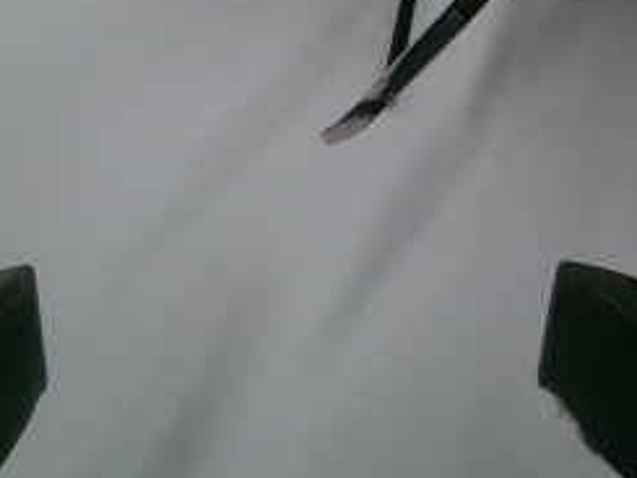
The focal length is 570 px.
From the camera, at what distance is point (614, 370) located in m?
0.084

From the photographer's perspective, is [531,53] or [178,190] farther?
[531,53]

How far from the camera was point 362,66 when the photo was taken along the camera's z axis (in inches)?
9.91

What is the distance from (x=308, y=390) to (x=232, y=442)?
0.029 metres

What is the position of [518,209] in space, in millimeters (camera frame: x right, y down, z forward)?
(76, -11, 232)

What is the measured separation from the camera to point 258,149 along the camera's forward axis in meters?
0.221

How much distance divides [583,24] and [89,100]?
0.232m

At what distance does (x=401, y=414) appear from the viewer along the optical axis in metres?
0.185

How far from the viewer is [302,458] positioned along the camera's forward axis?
0.564 ft

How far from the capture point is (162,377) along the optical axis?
174mm

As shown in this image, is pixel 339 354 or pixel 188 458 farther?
pixel 339 354

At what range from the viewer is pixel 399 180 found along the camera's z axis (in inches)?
8.95

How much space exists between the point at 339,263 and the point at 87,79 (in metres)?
0.127

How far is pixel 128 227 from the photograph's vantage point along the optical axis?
19.5 centimetres

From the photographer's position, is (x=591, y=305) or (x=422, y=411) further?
(x=422, y=411)

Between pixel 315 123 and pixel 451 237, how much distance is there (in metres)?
0.070

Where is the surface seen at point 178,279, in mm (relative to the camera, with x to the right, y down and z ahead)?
(-49, 14, 190)
